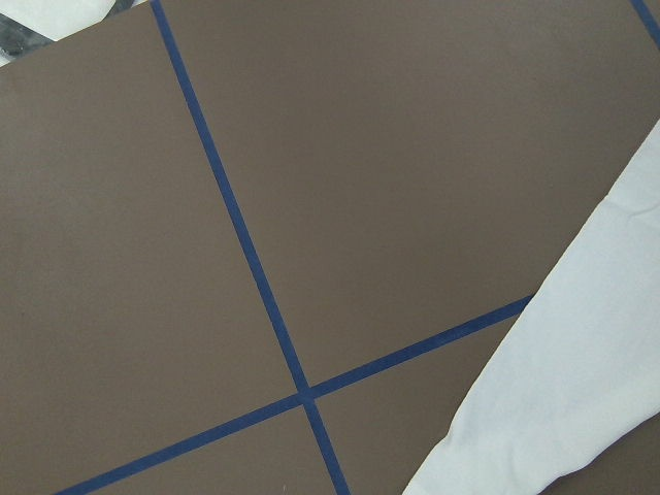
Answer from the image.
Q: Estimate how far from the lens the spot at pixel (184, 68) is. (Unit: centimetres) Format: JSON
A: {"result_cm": 45}
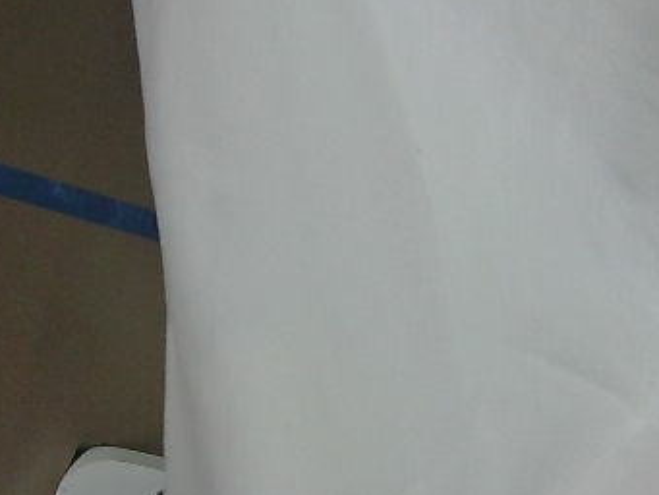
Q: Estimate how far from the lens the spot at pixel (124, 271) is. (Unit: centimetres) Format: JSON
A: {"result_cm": 30}
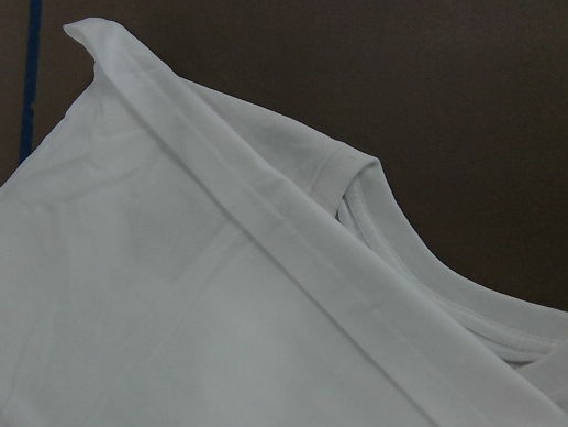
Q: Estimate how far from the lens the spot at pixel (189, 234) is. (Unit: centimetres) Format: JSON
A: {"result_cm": 33}
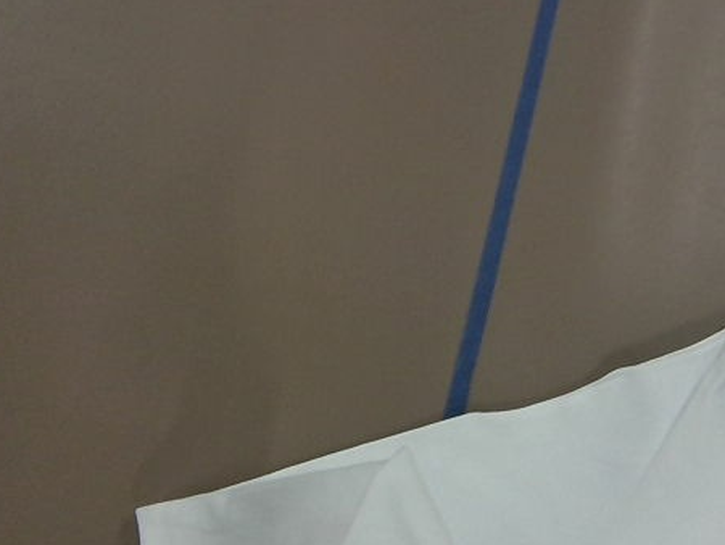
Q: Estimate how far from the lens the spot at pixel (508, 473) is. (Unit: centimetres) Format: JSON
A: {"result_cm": 33}
